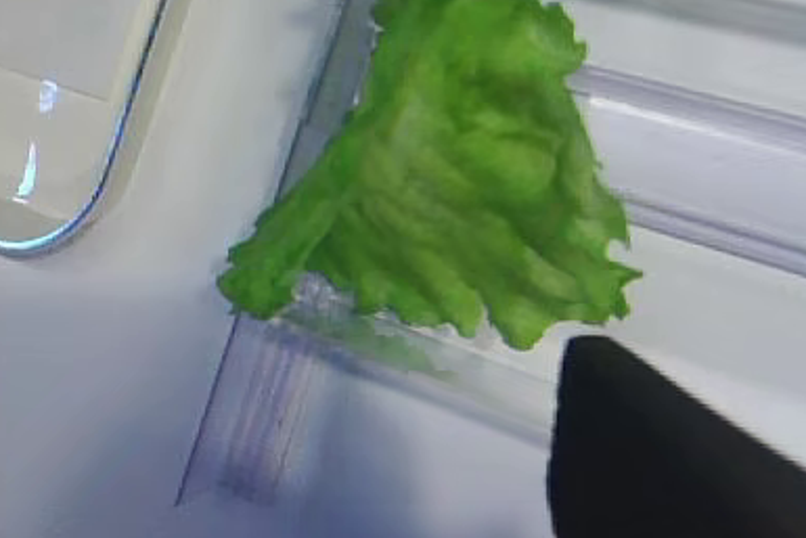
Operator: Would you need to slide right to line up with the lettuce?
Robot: Yes
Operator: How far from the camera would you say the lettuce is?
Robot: 8.2 inches
